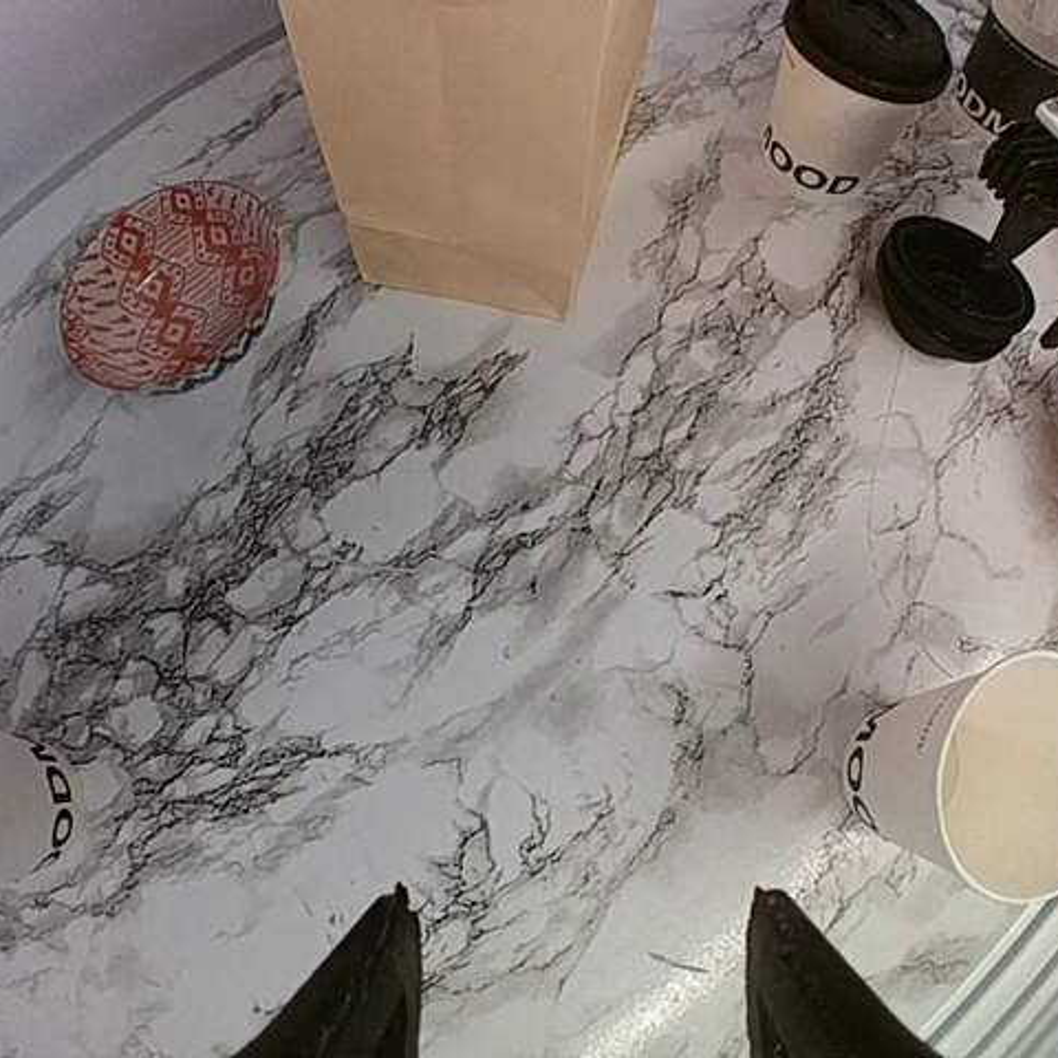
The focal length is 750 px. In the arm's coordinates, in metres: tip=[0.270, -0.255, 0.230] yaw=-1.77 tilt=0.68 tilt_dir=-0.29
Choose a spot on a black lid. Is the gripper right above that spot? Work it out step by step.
Black lid: pixel (882, 49)
Where the gripper would land: (547, 796)
Gap right in the image ~ 0.153 m
Gap up in the image ~ 0.319 m
Image right, in the arm's axes = (cos(yaw), sin(yaw)) = (cos(-1.77), sin(-1.77)) = (-0.198, -0.980)
Image up, in the arm's axes = (-sin(yaw), cos(yaw)) = (0.980, -0.198)
Move = gap right * image right + gap up * image up = 0.153 * (-0.198, -0.980) + 0.319 * (0.980, -0.198) = (0.282, -0.213) m
Goal = tip + move = (0.270, -0.255) + (0.282, -0.213) = (0.552, -0.468) m
Length of the move = sqrt(0.282**2 + (-0.213)**2) = 0.353 m
Lined up (within 0.02 m)? 0.353 >= 0.02, so no
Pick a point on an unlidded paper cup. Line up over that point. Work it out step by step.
Unlidded paper cup: pixel (990, 772)
Where the gripper would land: (547, 796)
Gap right in the image ~ 0.195 m
Gap up in the image ~ -0.001 m
Image right, in the arm's axes = (cos(yaw), sin(yaw)) = (cos(-1.77), sin(-1.77)) = (-0.198, -0.980)
Image up, in the arm's axes = (-sin(yaw), cos(yaw)) = (0.980, -0.198)
Move = gap right * image right + gap up * image up = 0.195 * (-0.198, -0.980) + (-0.001) * (0.980, -0.198) = (-0.040, -0.191) m
Goal = tip + move = (0.270, -0.255) + (-0.040, -0.191) = (0.230, -0.446) m
Length of the move = sqrt((-0.040)**2 + (-0.191)**2) = 0.195 m
Already lined up (within 0.02 m)? 0.195 >= 0.02, so no
